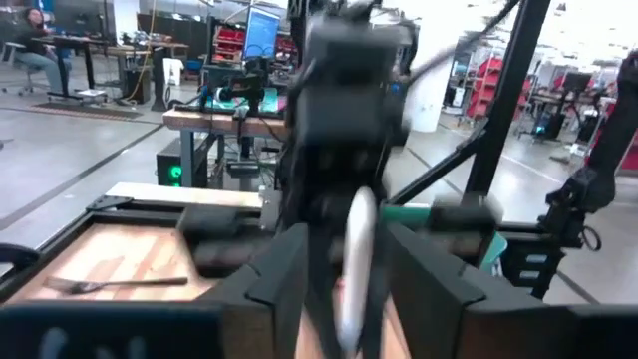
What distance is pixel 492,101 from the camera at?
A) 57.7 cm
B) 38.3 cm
A)
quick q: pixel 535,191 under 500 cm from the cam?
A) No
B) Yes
B)
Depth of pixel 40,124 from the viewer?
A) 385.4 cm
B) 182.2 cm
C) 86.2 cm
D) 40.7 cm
A)
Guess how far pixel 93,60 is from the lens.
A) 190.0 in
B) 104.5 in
A)
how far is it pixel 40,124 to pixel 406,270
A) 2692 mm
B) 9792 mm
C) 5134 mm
C)
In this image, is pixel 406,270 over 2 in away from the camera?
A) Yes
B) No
A)
